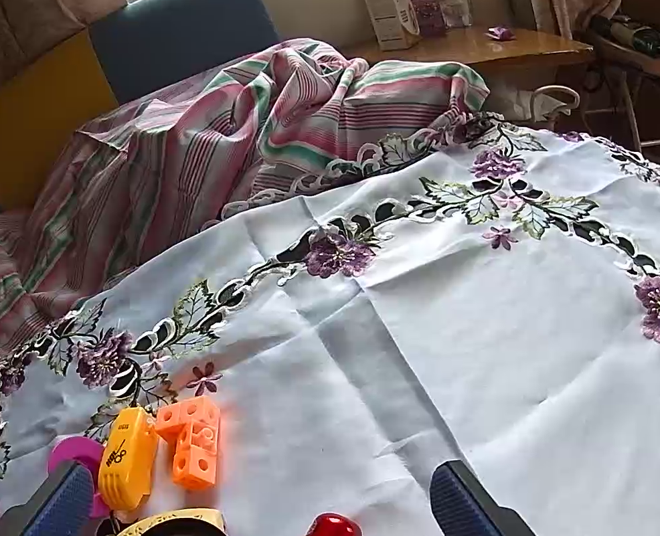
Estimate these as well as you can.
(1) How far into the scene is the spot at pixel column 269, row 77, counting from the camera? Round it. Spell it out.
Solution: Fifty-nine centimetres.
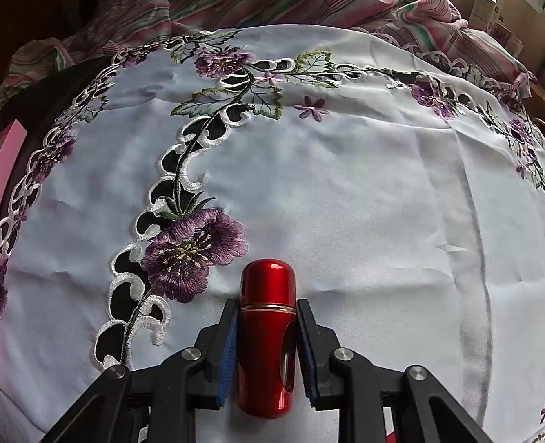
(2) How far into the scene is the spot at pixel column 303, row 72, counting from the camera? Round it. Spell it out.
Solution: Twenty-two centimetres.
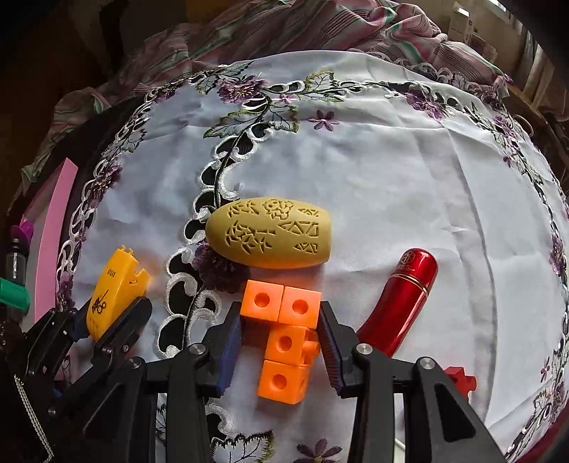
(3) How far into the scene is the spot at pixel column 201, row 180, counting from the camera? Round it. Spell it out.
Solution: Seventeen centimetres.
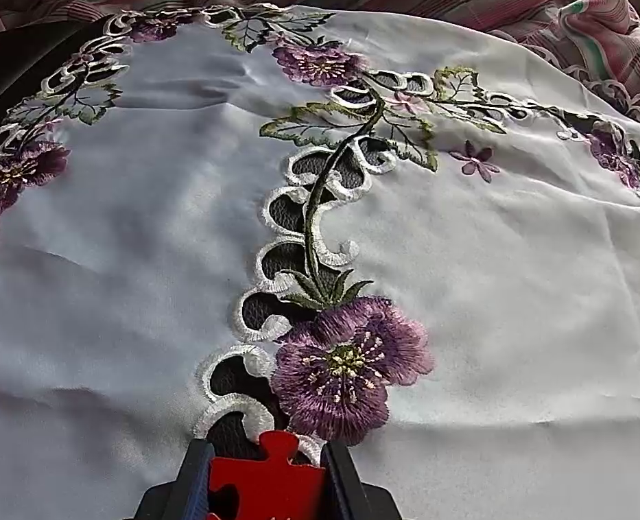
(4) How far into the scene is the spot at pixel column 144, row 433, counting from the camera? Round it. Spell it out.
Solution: Twelve centimetres.
